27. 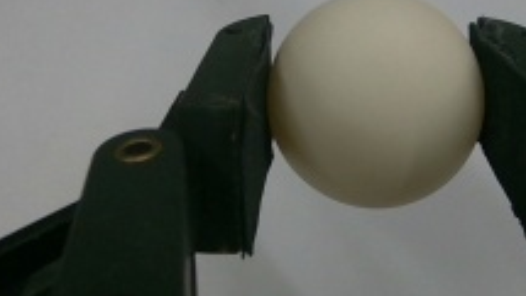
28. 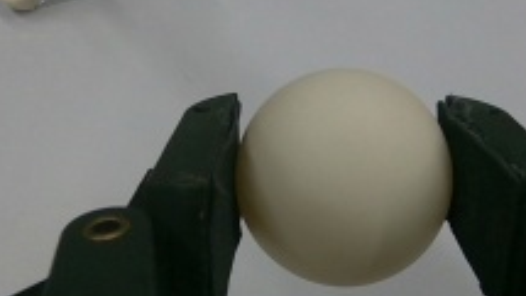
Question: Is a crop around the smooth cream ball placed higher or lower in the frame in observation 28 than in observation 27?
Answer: Lower.

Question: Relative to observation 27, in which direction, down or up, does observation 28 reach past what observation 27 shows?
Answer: Up.

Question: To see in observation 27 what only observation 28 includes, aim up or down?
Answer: Up.

